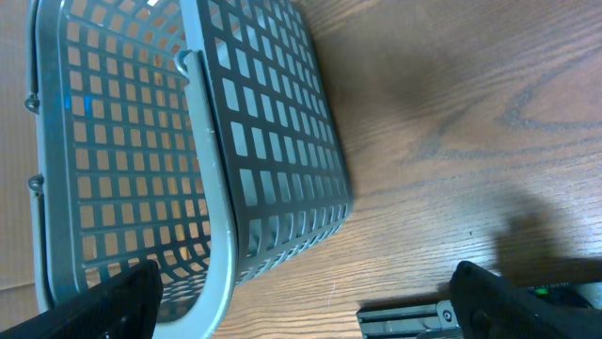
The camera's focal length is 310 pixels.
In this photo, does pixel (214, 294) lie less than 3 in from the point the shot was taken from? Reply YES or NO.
NO
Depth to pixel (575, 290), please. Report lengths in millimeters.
Somewhere near 274 mm.
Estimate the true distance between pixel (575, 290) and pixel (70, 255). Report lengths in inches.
That's roughly 17.8 in.
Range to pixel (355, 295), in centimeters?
41.0 cm, roughly.
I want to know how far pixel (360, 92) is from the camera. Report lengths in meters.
I'd say 0.417 m.
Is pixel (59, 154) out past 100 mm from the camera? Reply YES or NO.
YES
